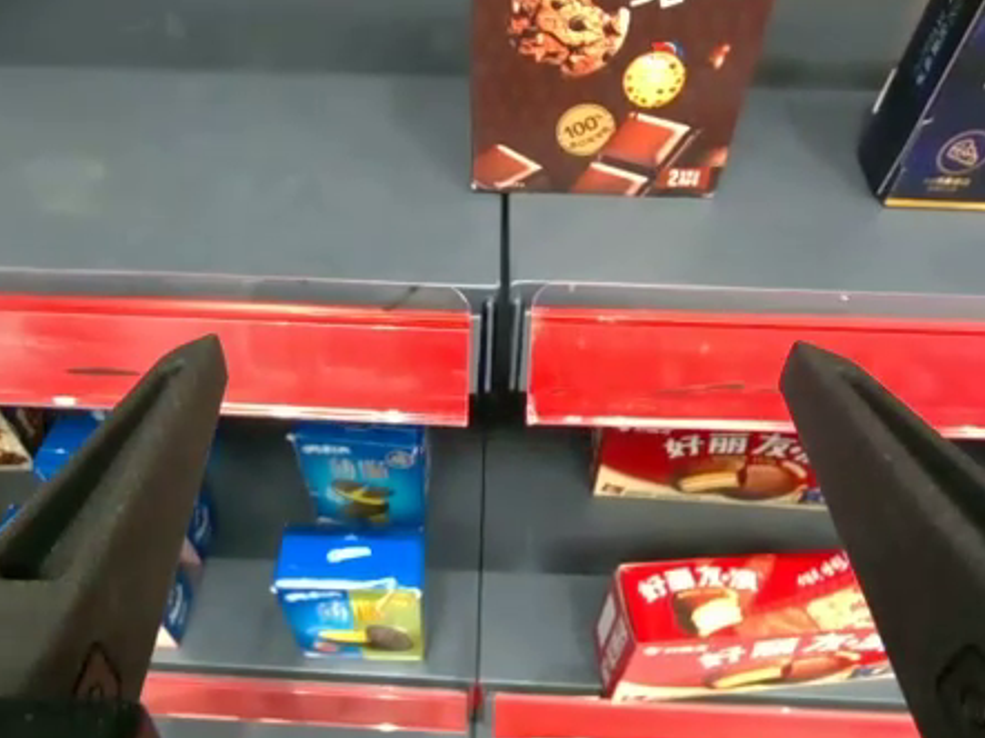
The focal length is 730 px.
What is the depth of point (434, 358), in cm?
25.1
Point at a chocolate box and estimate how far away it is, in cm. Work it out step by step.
Location: (610, 70)
Opposite edges: (472, 90), (743, 90)
Size in the image = 743 − 472 = 271 px
Real size ≈ 9.0 cm
Distance from the camera = focal length × real size ÷ size in the image = 730 × 9.0 ÷ 271 = 24.2 cm
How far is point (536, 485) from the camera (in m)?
0.691
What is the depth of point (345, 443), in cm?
55.3
